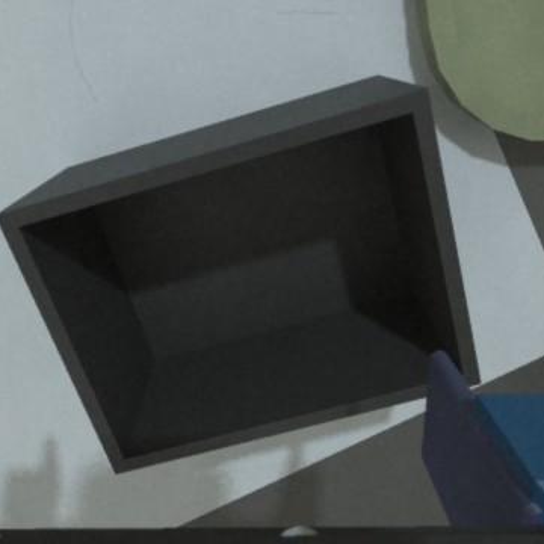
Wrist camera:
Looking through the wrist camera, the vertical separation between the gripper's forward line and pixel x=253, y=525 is 119 mm down.
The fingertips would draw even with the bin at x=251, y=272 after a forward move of 97 mm.
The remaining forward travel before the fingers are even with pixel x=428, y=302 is 71 mm.
